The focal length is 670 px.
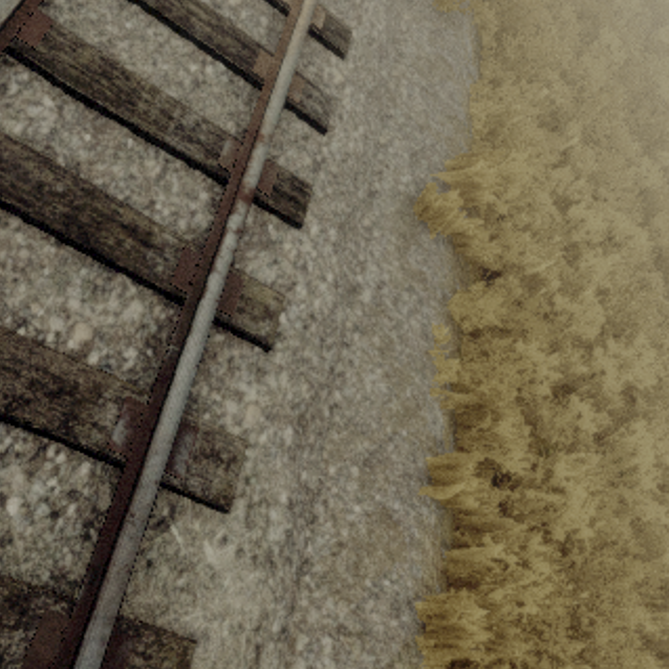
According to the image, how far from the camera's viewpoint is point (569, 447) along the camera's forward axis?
6.27 metres

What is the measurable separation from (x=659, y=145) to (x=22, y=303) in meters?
10.1

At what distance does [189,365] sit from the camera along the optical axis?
3.22 meters

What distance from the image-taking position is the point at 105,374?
124 inches

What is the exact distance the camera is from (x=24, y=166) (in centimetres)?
336

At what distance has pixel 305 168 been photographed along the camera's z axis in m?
4.74

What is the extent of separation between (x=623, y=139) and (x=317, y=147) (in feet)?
20.2

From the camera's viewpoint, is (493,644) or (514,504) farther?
(514,504)

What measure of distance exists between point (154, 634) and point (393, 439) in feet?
6.67

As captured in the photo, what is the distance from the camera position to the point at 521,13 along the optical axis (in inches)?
366

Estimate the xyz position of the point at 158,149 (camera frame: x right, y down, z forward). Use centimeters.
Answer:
(-106, -109, 401)

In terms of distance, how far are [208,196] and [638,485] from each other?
4751 millimetres

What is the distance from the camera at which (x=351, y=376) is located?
4369 mm

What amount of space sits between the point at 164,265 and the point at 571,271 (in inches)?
202

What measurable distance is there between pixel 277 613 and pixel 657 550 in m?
4.36

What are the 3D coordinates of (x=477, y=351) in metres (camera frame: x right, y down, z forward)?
(1.17, 0.15, 5.61)

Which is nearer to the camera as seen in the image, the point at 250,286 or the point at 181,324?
the point at 181,324

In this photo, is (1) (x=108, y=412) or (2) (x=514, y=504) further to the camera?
(2) (x=514, y=504)

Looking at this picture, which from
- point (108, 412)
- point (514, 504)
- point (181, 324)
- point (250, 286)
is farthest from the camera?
point (514, 504)

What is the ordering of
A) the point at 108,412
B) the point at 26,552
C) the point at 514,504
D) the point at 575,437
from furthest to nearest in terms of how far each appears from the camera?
the point at 575,437
the point at 514,504
the point at 108,412
the point at 26,552

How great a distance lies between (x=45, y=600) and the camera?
2.58 m

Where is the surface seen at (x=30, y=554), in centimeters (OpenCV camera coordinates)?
(-125, 90, 267)

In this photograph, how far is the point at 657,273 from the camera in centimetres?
863
